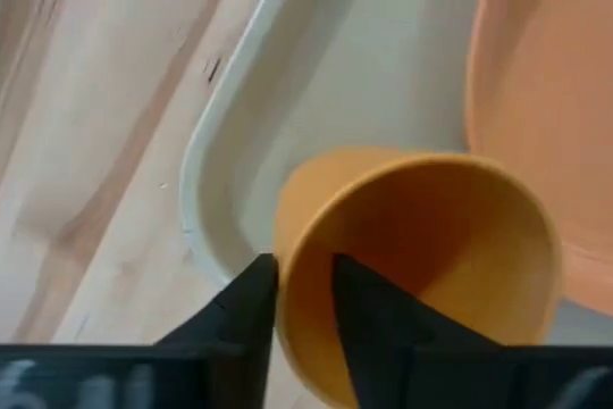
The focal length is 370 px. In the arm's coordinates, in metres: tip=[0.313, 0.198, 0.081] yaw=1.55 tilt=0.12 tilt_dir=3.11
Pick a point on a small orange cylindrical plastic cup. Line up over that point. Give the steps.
Small orange cylindrical plastic cup: at (419, 267)
Going straight down, the gripper lands at: (293, 206)
Gap right in the picture ≈ 0.046 m
Gap up in the picture ≈ -0.011 m
Picture right, in the arm's axes = (cos(yaw), sin(yaw)) = (cos(1.55), sin(1.55)) = (0.021, 1.000)
Picture up, in the arm's axes = (-sin(yaw), cos(yaw)) = (-1.000, 0.021)
Move = gap right × picture right + gap up × picture up = 0.046 × (0.021, 1.000) + (-0.011) × (-1.000, 0.021) = (0.012, 0.046) m
Goal = tip + move = (0.313, 0.198) + (0.012, 0.046) = (0.325, 0.244) m
Distance to move = √(0.012² + 0.046²) = 0.048 m
Lined up before moving (within 0.02 m)? 0.048 ≥ 0.02, so no
